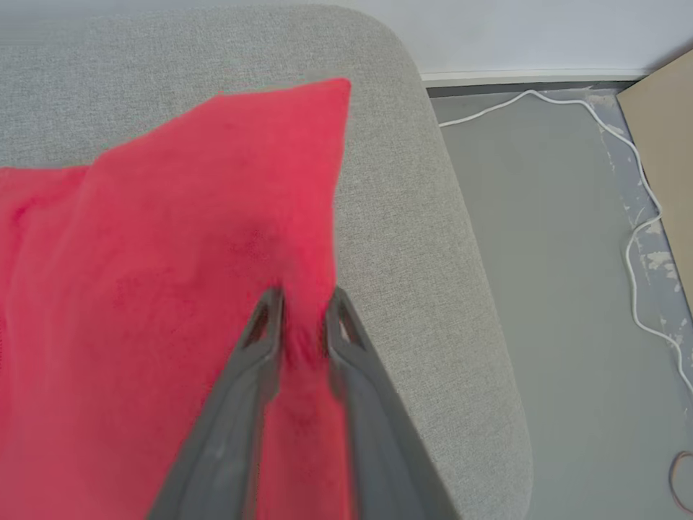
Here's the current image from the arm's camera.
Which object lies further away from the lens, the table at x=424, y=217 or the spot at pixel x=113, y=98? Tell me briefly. Probably the table at x=424, y=217.
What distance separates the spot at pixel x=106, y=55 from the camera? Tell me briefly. Roughly 22.9 centimeters.
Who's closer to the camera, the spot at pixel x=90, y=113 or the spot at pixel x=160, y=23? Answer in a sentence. The spot at pixel x=90, y=113 is closer.
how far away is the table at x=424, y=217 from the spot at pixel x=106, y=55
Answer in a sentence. That's roughly 26.4 centimeters.
